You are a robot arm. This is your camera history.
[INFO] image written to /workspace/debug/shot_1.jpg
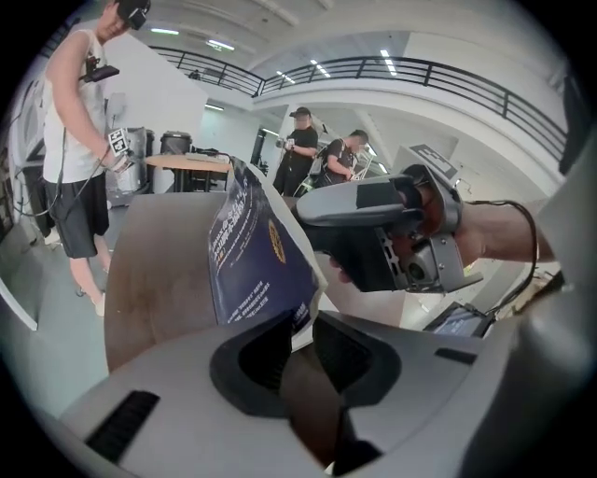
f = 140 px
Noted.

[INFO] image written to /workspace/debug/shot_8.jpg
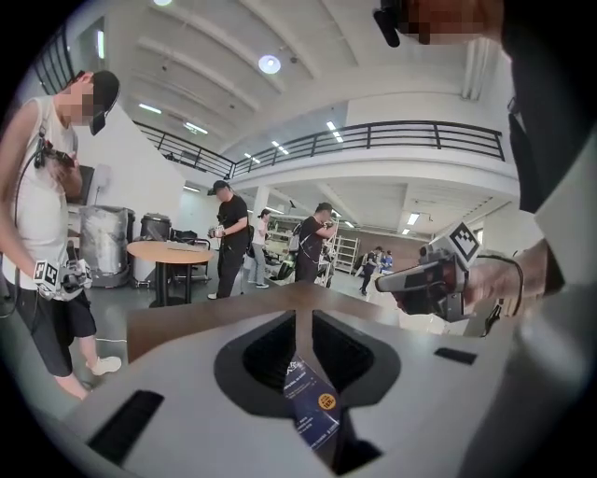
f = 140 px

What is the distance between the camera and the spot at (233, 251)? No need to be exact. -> 171cm
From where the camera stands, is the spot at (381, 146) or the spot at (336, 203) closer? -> the spot at (381, 146)
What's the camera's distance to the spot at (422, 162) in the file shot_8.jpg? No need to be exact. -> 157cm
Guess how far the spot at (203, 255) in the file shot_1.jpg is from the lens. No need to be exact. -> 27cm
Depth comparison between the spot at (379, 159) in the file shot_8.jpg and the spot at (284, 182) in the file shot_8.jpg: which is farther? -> the spot at (284, 182) in the file shot_8.jpg
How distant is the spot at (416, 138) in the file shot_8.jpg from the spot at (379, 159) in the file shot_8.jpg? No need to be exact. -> 96cm
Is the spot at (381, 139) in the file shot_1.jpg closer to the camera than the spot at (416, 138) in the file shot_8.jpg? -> no
